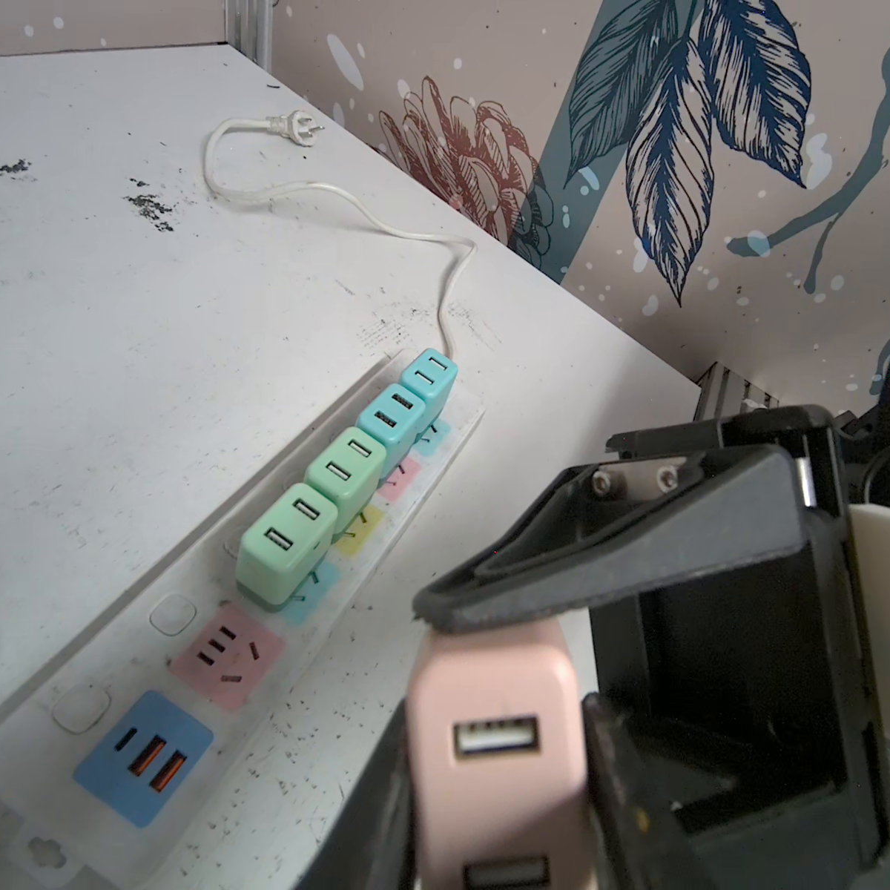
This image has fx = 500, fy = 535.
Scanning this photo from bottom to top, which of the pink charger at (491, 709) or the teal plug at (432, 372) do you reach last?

the teal plug

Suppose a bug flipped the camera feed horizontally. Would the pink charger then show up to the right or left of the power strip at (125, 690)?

left

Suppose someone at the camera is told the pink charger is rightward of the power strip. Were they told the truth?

yes

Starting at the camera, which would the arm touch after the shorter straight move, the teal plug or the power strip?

the power strip

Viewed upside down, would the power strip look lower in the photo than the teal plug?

no

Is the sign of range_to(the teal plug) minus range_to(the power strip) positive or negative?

positive

